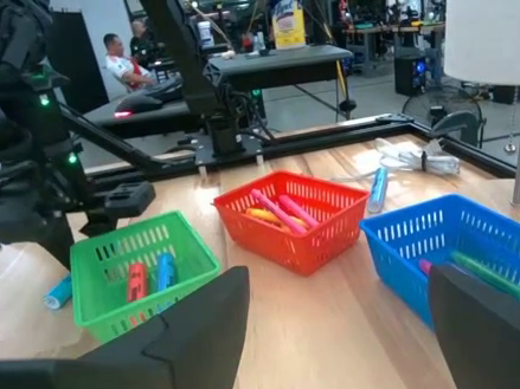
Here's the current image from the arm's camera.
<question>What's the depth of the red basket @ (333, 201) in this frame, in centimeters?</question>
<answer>The camera is 45.2cm from the red basket @ (333, 201).</answer>
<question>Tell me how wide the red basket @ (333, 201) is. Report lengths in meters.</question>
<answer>About 0.171m across.</answer>
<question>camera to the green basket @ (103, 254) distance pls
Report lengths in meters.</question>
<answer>Close to 0.404m.</answer>
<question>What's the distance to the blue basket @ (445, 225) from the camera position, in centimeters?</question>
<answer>The depth is 38.7cm.</answer>
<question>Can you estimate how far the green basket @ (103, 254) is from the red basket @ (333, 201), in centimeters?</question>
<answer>Around 25.8cm.</answer>
